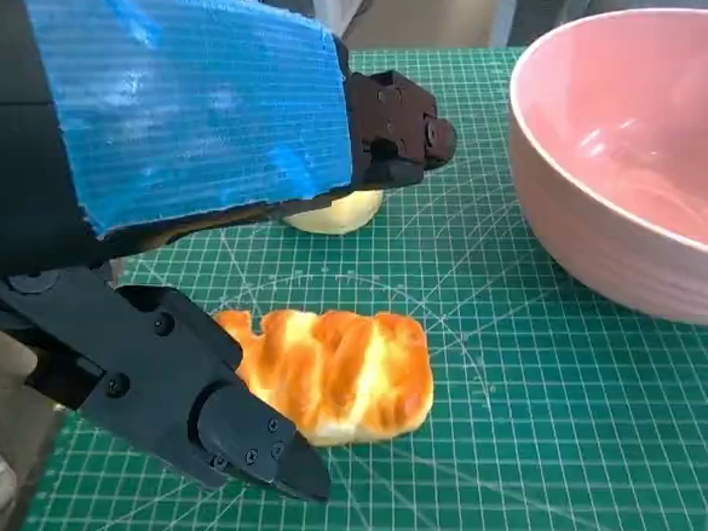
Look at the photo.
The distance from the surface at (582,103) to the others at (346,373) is 8.9 inches.
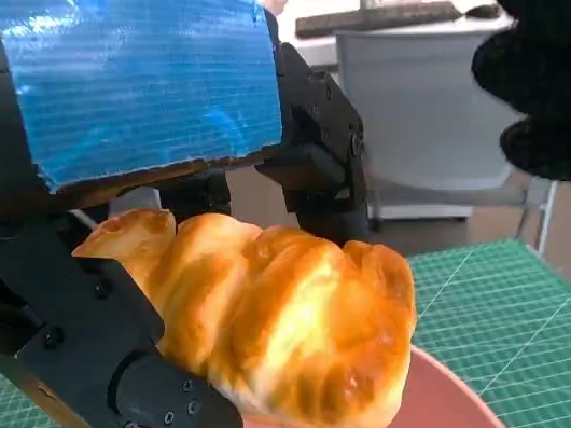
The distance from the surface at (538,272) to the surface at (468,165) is 25.0 inches.
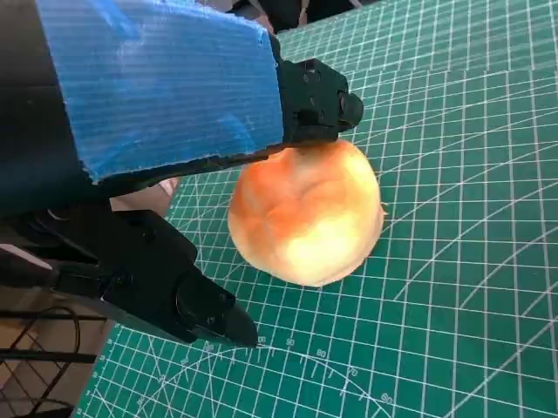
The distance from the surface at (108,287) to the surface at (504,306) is 5.3 inches.
